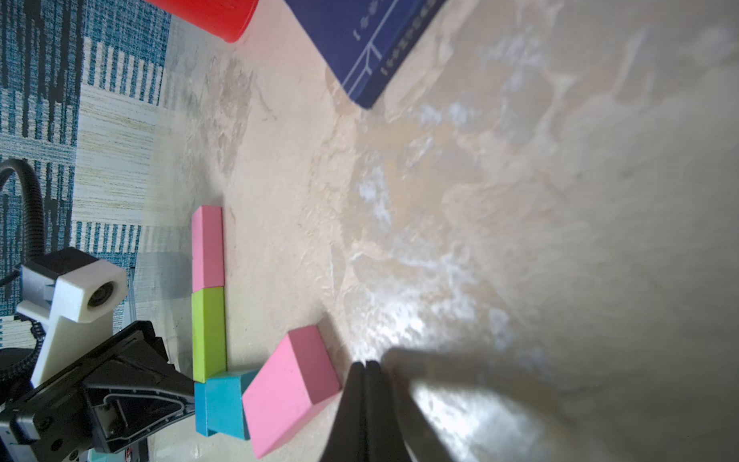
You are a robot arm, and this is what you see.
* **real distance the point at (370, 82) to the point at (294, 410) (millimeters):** 123
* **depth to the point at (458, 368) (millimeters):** 79
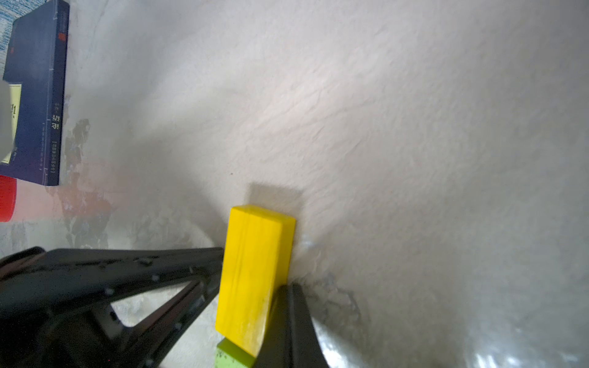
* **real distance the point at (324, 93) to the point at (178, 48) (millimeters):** 111
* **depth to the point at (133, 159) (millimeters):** 163
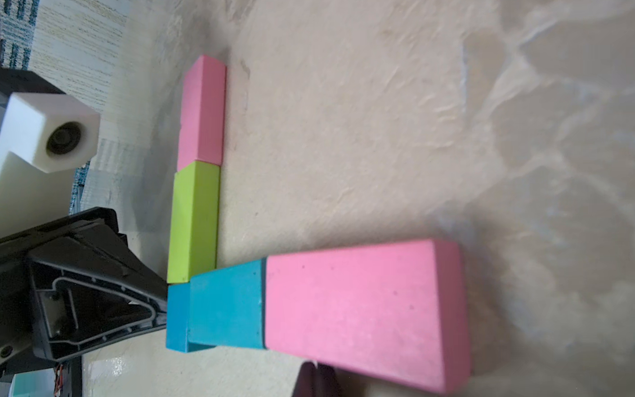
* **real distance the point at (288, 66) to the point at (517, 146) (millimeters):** 102
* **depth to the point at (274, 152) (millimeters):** 138
